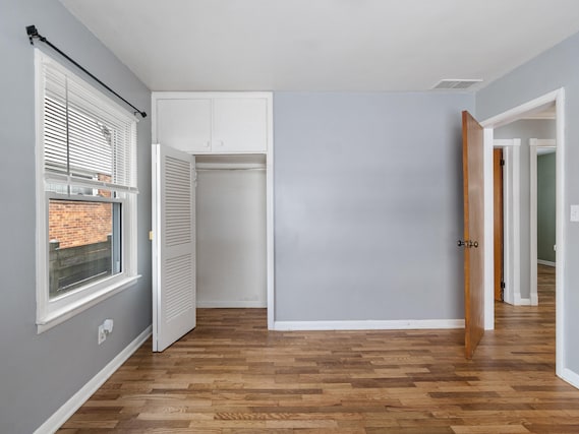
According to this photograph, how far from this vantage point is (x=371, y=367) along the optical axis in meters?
2.68

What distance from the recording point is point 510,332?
3.47 m

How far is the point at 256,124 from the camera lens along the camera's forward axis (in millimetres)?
3468

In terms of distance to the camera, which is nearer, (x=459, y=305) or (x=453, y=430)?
(x=453, y=430)

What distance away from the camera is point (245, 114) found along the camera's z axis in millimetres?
3461

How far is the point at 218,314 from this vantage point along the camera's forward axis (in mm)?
4051

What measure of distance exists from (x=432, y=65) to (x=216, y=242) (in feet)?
10.2

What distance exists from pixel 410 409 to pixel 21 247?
2397 millimetres

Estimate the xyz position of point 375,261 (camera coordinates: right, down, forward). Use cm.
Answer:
(90, 47, 355)

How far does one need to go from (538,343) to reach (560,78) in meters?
2.31

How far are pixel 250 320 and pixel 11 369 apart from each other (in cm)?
247

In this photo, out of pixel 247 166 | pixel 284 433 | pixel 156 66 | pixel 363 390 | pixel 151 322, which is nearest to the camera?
pixel 284 433

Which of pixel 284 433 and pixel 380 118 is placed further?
pixel 380 118

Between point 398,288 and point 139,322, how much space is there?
8.53ft

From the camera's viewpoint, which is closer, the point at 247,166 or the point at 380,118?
the point at 380,118

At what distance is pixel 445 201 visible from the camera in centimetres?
357

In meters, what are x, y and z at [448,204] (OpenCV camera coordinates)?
(1.66, -0.13, 3.57)

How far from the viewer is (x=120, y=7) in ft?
6.63

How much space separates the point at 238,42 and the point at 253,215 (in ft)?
7.61

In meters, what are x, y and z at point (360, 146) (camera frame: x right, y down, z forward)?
(0.74, -0.73, 3.53)

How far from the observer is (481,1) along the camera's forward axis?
2050mm

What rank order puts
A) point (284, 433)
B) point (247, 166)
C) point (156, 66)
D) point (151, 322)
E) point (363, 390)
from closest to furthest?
point (284, 433), point (363, 390), point (156, 66), point (151, 322), point (247, 166)

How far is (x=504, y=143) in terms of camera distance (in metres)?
4.57
